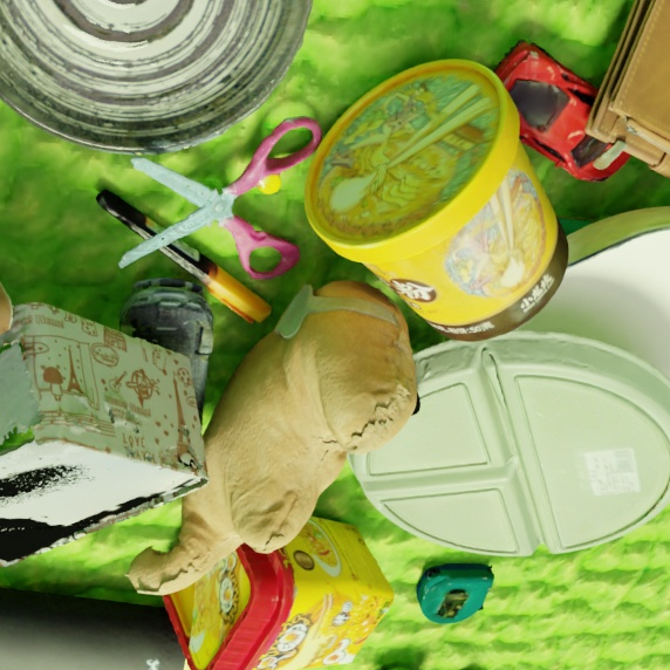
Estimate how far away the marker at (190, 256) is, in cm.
61.4
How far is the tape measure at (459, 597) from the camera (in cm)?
84.1
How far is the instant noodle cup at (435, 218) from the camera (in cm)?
58.2
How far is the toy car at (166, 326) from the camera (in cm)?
64.5
